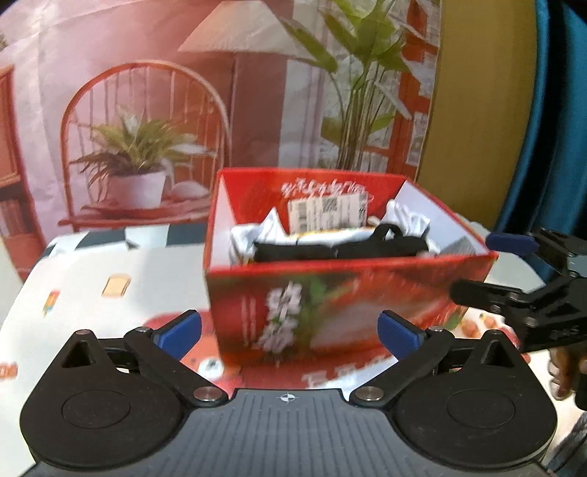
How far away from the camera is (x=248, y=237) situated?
0.336 m

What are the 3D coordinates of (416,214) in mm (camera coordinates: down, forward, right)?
(-46, 358, 181)

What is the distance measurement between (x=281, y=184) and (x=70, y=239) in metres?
0.431

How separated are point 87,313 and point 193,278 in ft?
0.536

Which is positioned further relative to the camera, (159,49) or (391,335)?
(159,49)

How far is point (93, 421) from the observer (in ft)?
0.131

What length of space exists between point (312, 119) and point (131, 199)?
0.454m

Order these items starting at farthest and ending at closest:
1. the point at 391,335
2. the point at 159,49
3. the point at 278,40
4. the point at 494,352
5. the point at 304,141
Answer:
1. the point at 304,141
2. the point at 278,40
3. the point at 159,49
4. the point at 391,335
5. the point at 494,352

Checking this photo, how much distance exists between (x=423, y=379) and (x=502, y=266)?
55.8 centimetres

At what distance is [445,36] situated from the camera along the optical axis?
1.504 ft

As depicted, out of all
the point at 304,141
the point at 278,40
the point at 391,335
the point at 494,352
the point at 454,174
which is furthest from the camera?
the point at 454,174

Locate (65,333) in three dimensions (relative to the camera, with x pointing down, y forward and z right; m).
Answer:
(0.109, 0.250, -0.284)

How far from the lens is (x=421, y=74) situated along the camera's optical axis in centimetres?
52.8

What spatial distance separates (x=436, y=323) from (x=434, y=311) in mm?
31

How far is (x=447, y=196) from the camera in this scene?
2.253 ft

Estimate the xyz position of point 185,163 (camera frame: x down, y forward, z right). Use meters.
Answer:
(-0.184, 0.551, -0.225)

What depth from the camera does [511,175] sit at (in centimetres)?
55.5

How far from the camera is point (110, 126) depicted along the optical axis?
0.451m

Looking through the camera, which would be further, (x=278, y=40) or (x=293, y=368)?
(x=278, y=40)

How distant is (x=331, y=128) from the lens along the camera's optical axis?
581mm

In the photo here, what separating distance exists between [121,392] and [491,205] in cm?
86.9

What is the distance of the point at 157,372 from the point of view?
6.5 cm

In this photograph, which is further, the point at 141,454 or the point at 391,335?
the point at 391,335
